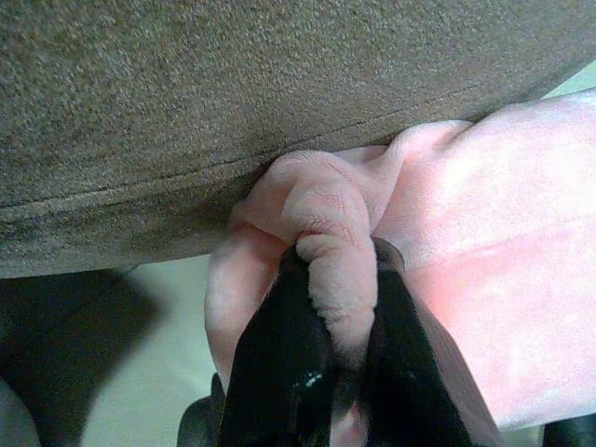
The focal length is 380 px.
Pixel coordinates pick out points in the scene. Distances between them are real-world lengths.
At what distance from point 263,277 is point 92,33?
0.225 ft

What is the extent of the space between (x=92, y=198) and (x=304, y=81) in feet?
0.226

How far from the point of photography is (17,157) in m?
0.083

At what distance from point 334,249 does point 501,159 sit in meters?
0.078

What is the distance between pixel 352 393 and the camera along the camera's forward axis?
0.213 feet

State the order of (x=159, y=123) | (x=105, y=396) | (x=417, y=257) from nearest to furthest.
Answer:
(x=159, y=123) → (x=417, y=257) → (x=105, y=396)

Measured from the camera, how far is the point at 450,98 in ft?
0.369

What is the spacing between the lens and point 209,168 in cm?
10.9

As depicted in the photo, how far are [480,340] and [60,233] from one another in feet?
0.427

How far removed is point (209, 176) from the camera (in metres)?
0.113

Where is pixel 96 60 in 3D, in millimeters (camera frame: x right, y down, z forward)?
(-36, -29, 67)

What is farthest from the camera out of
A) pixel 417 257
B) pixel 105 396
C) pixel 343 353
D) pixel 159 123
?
pixel 105 396

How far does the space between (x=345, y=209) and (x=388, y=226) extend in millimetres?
39

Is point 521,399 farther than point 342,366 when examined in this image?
Yes

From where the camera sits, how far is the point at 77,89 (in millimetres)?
71

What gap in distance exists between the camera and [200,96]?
8.3 cm

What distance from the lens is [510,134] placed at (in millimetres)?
121

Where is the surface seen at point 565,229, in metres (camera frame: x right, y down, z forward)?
(0.077, 0.002, 0.110)

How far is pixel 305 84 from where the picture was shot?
86 millimetres

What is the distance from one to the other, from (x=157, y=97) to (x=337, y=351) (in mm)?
62

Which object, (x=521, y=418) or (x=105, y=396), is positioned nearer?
(x=521, y=418)

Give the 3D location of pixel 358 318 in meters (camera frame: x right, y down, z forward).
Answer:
(0.009, 0.015, 0.061)

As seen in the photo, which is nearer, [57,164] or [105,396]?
[57,164]
